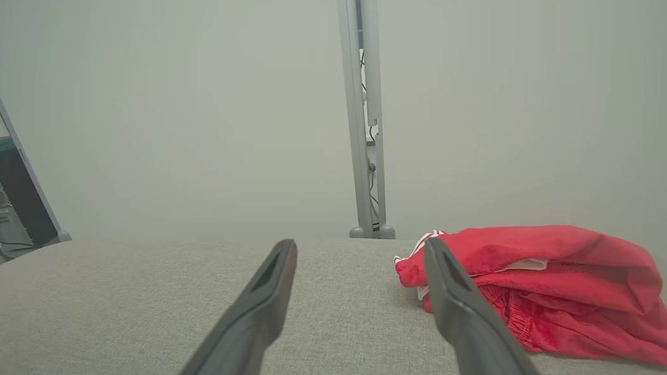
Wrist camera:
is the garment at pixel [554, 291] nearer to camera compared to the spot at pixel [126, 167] Yes
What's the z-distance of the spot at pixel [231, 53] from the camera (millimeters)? Somewhere near 691 mm.
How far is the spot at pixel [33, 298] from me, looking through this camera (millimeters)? Maybe 424 mm.
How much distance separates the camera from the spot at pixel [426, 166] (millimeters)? Looks like 696 mm.
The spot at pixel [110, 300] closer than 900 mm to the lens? Yes
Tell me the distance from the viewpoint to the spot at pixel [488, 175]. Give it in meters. The depth is 0.671 m.
